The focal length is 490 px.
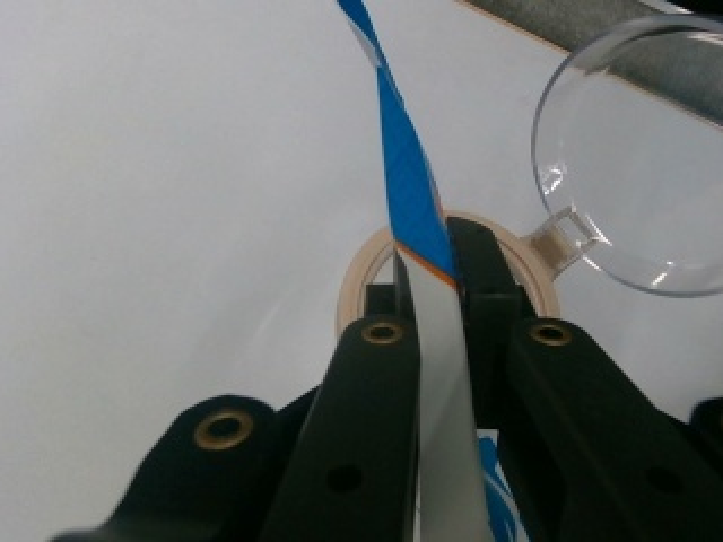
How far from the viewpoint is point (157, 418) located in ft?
0.79

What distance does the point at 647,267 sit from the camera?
0.485 feet

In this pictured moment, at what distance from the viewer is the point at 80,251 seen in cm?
26.4

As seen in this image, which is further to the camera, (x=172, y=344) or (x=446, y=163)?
(x=446, y=163)

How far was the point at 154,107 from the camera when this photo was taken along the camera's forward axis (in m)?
0.29

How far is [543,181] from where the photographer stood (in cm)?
16.0

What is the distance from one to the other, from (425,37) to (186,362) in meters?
0.25

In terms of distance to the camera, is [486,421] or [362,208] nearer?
[486,421]

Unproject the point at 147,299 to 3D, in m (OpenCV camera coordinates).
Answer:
(-0.107, 0.014, 0.258)

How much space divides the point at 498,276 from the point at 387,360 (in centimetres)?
3.1

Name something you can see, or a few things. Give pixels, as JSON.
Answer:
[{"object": "clear round lid", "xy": [681, 152]}, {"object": "bag", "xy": [410, 190]}, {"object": "wooden ring", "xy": [353, 285]}]

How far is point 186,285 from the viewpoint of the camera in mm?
262

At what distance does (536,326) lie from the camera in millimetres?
79

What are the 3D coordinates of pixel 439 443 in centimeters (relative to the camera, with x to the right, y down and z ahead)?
(1.2, 2.6, 7.3)

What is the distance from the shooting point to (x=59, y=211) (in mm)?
271

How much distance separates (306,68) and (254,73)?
32 mm

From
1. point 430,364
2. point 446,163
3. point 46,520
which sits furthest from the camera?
point 446,163

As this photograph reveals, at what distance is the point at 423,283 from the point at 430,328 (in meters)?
0.01
